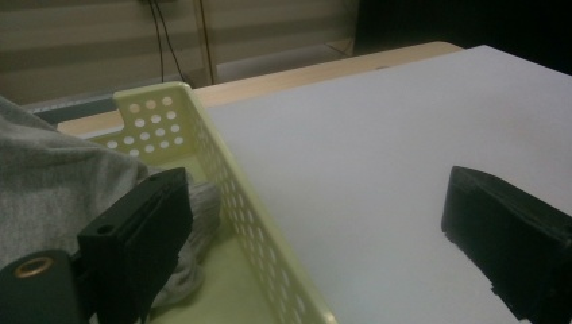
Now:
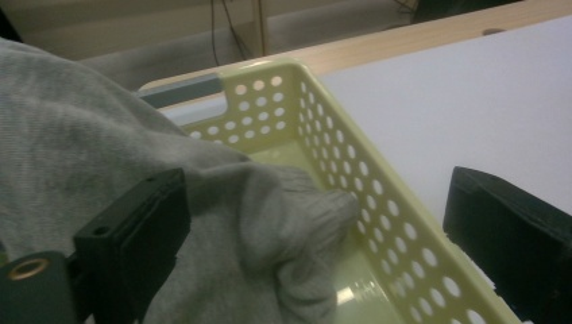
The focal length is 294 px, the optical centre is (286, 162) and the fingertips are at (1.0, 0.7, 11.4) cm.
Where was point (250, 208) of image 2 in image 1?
[103, 185]
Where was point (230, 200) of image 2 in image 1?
[87, 179]
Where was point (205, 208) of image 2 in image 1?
[58, 182]
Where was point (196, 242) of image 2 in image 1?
[46, 209]
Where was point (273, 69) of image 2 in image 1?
[162, 90]
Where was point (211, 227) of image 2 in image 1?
[62, 197]
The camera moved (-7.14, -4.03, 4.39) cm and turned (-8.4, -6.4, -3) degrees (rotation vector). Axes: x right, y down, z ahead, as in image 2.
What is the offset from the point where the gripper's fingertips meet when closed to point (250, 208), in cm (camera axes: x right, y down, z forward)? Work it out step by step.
Same point in image 1: (103, 185)
Lens distortion: small
Without the rotation = (103, 185) rotated by (8.4, 6.4, 3) degrees = (146, 133)
Shift in x = 146 - 250 = -104 px
Pixels from centre = 146 - 286 = -140 px
Depth = (focal length · move right - pixels from centre · move ahead) / shift = (294 · (-7.14) - (-140) · 4.39) / (-104) = (-2099.16 - (-614.6)) / (-104) = -1484.56 / (-104) = 14.3 cm
Right of the camera = (x - centre x) · depth / focal length = (250 - 286) · 14.3 / 294 = -1.8 cm
Down from the camera = (y - centre y) · depth / focal length = (208 - 162) · 14.3 / 294 = 2.2 cm
Offset = (right, down, depth) - fingertips = (-1.8, 2.2, 14.3) - (1.0, 0.7, 11.4) = (-2.8, 1.5, 2.9) cm
Between the fingers? no
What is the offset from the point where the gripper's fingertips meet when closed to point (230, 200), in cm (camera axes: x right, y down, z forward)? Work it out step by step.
Same point in image 1: (87, 179)
Lens distortion: small
Without the rotation = (87, 179) rotated by (8.4, 6.4, 3) degrees = (131, 127)
Shift in x = 131 - 230 = -99 px
Pixels from centre = 131 - 286 = -155 px
Depth = (focal length · move right - pixels from centre · move ahead) / shift = (294 · (-7.14) - (-155) · 4.39) / (-99) = (-2099.16 - (-680.45)) / (-99) = -1418.71 / (-99) = 14.3 cm
Right of the camera = (x - centre x) · depth / focal length = (230 - 286) · 14.3 / 294 = -2.7 cm
Down from the camera = (y - centre y) · depth / focal length = (200 - 162) · 14.3 / 294 = 1.8 cm
Offset = (right, down, depth) - fingertips = (-2.7, 1.8, 14.3) - (1.0, 0.7, 11.4) = (-3.7, 1.1, 2.9) cm
Between the fingers? no
